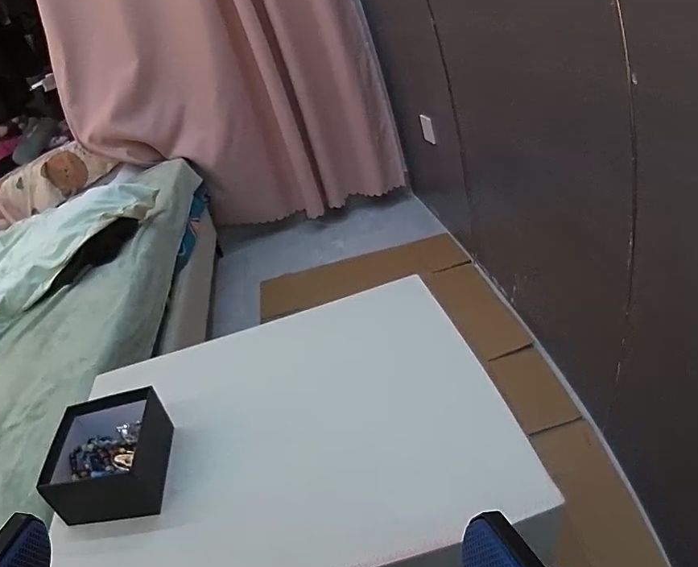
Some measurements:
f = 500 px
How far is the spot at pixel 524,5 to the spot at pixel 1,429?
A: 1.05 m
B: 0.23 m
C: 0.49 m
D: 2.27 m
-> A
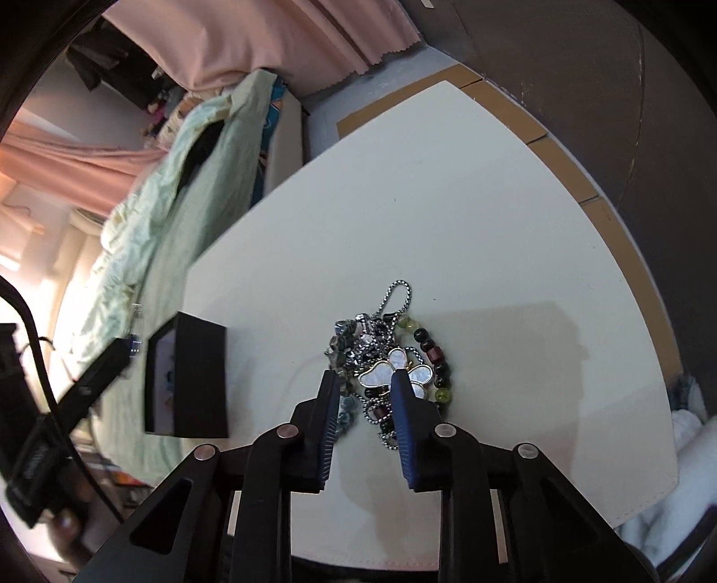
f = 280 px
How far is the spot at pixel 425,347 to the spot at pixel 383,245?
A: 0.05 m
B: 0.08 m
C: 0.12 m
-> B
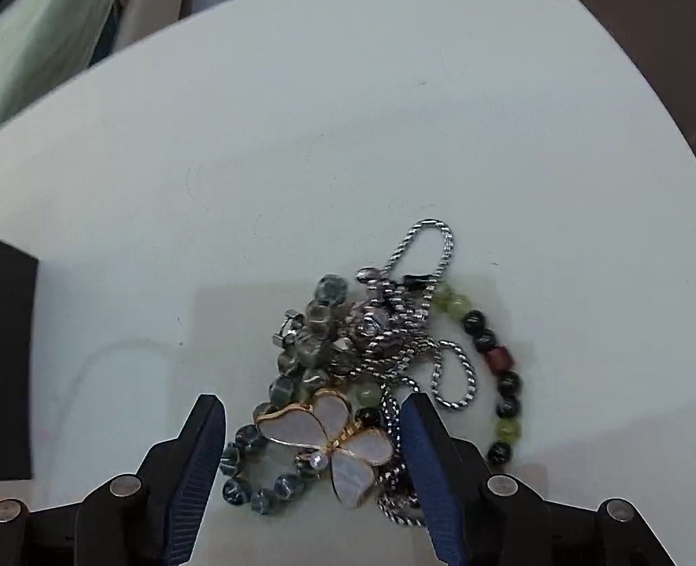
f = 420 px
How far is the spot at pixel 629,486 to the spot at pixel 4,16?
A: 0.18 m
B: 0.82 m
C: 1.73 m
D: 0.39 m
-> B
